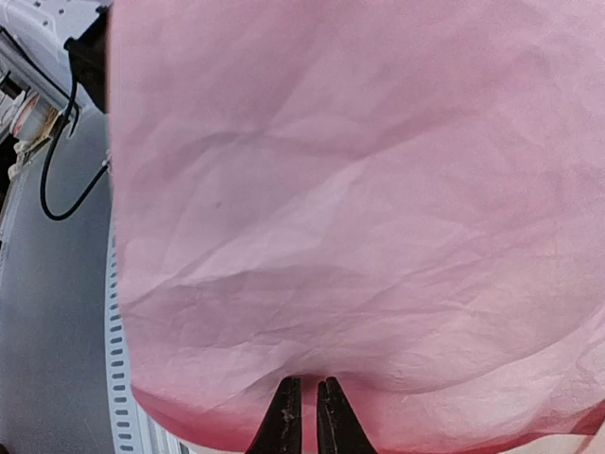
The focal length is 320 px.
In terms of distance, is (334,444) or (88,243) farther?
(88,243)

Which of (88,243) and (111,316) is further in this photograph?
(88,243)

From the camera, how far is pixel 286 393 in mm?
81

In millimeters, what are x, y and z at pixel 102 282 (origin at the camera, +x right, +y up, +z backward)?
(-205, -58, -280)

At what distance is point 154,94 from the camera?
139 mm

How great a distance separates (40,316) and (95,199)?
0.558 feet

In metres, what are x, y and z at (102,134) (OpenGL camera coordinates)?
(-0.301, 0.135, -0.404)

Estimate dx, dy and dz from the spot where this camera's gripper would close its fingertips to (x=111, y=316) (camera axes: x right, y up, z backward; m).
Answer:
(-0.184, -0.034, -0.166)

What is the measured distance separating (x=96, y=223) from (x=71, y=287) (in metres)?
0.08

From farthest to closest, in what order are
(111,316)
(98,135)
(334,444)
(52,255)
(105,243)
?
1. (98,135)
2. (52,255)
3. (105,243)
4. (111,316)
5. (334,444)

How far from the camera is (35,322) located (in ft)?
0.98

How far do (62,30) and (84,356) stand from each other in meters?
0.31

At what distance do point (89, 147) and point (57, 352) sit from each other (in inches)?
11.84

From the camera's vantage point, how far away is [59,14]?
18.8 centimetres

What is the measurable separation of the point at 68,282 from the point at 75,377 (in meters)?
0.11

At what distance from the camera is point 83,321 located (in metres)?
0.27

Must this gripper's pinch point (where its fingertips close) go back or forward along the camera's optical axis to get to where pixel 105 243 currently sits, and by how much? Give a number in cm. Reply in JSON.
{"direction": "forward", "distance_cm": 20.7}

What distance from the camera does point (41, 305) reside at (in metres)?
0.31

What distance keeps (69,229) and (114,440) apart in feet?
0.87

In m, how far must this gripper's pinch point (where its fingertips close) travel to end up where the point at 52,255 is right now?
0.41

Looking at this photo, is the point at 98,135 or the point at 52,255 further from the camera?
the point at 98,135

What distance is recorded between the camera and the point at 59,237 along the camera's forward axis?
0.34 metres

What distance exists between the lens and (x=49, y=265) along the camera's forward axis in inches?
12.97

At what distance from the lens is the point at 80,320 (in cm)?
27.0

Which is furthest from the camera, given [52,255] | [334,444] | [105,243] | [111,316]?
[52,255]

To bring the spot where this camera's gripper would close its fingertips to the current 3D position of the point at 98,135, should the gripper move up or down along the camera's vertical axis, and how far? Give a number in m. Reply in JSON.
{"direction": "up", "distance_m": 0.188}

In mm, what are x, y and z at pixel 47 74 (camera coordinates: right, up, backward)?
(-449, 264, -396)
